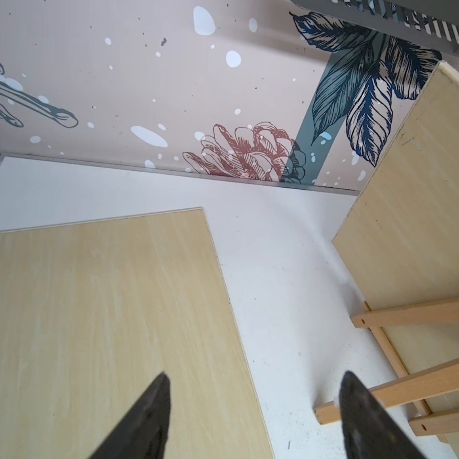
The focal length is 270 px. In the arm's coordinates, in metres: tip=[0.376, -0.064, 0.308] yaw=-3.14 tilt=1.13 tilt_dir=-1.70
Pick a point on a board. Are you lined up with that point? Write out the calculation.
Board: pixel (109, 307)
Spot straight below the gripper: (188, 427)
Offset right in the image: about -0.125 m
Offset up in the image: about 0.124 m
Image right, in the arm's axes = (cos(yaw), sin(yaw)) = (cos(-3.14), sin(-3.14)) = (-1.000, -0.002)
Image up, in the arm's axes = (-sin(yaw), cos(yaw)) = (0.002, -1.000)
Move = offset right * image right + offset up * image up = -0.125 * (-1.000, -0.002) + 0.124 * (0.002, -1.000) = (0.125, -0.124) m
Goal = tip + move = (0.376, -0.064) + (0.125, -0.124) = (0.501, -0.188) m
Distance to move = sqrt(0.125^2 + (-0.124)^2) = 0.176 m
Lined up (within 0.02 m)? 0.176 >= 0.02, so no
